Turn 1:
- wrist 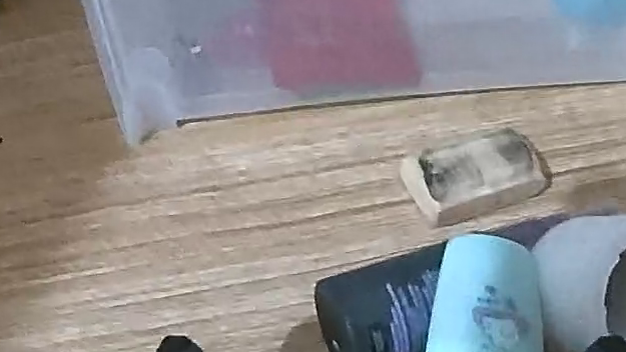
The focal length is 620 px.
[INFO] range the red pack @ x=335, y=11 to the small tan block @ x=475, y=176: 7cm
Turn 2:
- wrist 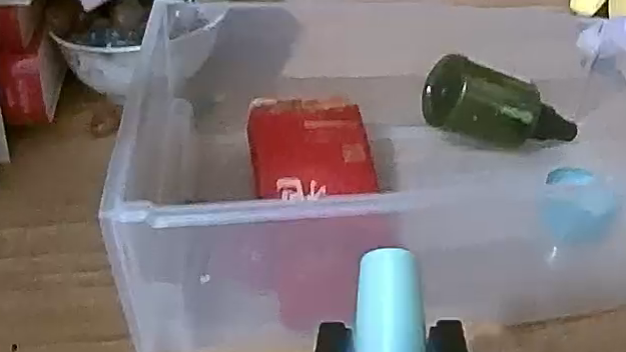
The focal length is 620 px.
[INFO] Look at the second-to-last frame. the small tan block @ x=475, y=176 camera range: 18cm
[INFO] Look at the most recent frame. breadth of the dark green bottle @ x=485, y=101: 4cm
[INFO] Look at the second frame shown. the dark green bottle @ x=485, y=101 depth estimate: 31cm
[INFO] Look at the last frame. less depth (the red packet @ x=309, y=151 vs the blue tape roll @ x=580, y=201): The blue tape roll
